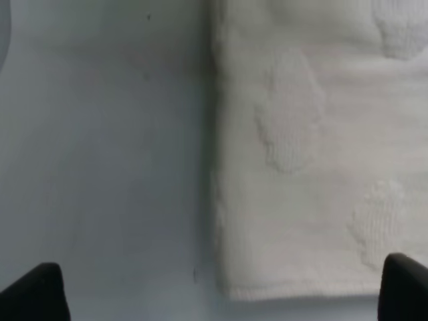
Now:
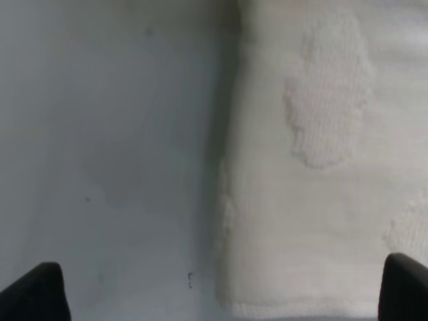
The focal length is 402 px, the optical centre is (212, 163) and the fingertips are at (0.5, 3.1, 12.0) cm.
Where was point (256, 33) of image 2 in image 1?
[228, 72]
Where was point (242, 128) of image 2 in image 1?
[225, 146]
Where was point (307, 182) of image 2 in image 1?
[280, 184]
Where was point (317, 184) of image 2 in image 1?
[288, 186]
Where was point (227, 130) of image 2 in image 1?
[214, 148]
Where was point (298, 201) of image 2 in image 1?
[274, 201]
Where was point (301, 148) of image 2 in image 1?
[272, 158]
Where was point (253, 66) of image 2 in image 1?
[228, 98]
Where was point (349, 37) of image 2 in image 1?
[300, 69]
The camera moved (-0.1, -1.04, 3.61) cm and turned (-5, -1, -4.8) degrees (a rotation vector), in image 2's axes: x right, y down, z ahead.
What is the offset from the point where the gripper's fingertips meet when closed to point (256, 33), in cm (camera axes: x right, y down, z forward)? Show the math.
Match in image 1: (228, 72)
Lens distortion: small
Corrected for the turn = (228, 72) rotated by (5, 1, 4.8) degrees = (245, 36)
Shift in x = 245 - 256 = -11 px
Pixels from centre = 245 - 212 = 33 px
Depth = (focal length * move right - pixels from centre * move ahead) / shift = (402 * (-0.1) - 33 * 3.61) / (-11) = (-40.2 - 119.13) / (-11) = -159.33 / (-11) = 14.5 cm
Right of the camera = (x - centre x) * depth / focal length = (256 - 212) * 14.5 / 402 = 1.6 cm
Down from the camera = (y - centre y) * depth / focal length = (33 - 163) * 14.5 / 402 = -4.7 cm
From the fingertips = (right, down, depth) - fingertips = (1.6, -4.7, 14.5) - (0.5, 3.1, 12.0) = (1.1, -7.8, 2.5) cm
Between the fingers? no
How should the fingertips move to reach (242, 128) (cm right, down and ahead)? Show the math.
Match in image 1: (225, 146)
Lens distortion: small
Corrected for the turn = (225, 146) rotated by (5, 1, 4.8) degrees = (235, 112)
Shift in y = 112 - 128 = -16 px
Pixels from centre = 112 - 163 = -51 px
Depth = (focal length * move down - pixels from centre * move ahead) / shift = (402 * (-1.04) - (-51) * 3.61) / (-16) = (-418.08 - (-184.11)) / (-16) = -233.97 / (-16) = 14.6 cm
Right of the camera = (x - centre x) * depth / focal length = (242 - 212) * 14.6 / 402 = 1.1 cm
Down from the camera = (y - centre y) * depth / focal length = (128 - 163) * 14.6 / 402 = -1.3 cm
From the fingertips = (right, down, depth) - fingertips = (1.1, -1.3, 14.6) - (0.5, 3.1, 12.0) = (0.6, -4.4, 2.6) cm
Between the fingers? no
